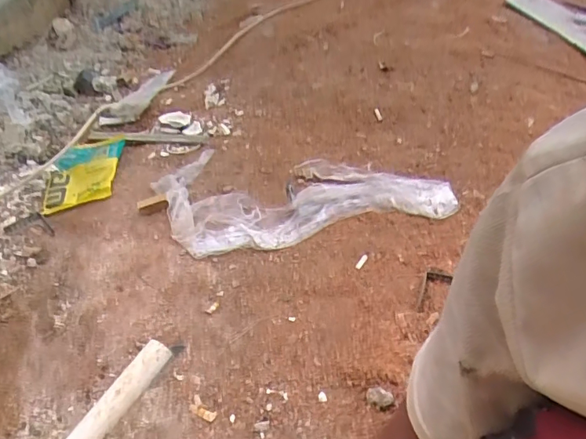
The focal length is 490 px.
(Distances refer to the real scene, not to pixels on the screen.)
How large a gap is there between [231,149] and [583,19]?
98.7cm

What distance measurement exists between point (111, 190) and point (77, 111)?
0.411 meters

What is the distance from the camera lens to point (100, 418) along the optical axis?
0.669m

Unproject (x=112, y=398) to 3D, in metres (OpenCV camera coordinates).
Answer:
(-0.254, 0.252, 0.690)

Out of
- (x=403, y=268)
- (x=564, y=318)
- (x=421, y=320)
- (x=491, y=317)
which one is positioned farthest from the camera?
(x=403, y=268)

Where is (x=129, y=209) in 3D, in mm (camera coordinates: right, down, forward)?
(-330, -20, 993)

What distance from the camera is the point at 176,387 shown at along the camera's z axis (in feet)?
2.369

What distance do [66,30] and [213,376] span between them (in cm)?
138.3

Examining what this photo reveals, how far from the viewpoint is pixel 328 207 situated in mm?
940

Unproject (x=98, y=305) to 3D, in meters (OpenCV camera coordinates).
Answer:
(-0.331, 0.146, 0.835)

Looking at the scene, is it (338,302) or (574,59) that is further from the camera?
(574,59)

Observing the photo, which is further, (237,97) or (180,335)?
(237,97)

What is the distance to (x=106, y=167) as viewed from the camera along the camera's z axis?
1083 mm

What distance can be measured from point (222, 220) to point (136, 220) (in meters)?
0.177

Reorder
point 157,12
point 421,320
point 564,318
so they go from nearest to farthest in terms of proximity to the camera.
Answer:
point 564,318 → point 421,320 → point 157,12

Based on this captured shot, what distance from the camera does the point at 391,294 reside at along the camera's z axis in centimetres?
81.3

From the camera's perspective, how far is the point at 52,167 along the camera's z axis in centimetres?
112.3

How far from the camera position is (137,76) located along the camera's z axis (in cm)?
144.3

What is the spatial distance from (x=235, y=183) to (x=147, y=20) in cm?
96.2

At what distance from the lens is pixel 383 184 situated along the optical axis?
95.2cm

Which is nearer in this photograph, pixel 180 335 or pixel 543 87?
pixel 180 335

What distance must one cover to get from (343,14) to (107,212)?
2.777 ft

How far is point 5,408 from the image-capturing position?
719mm
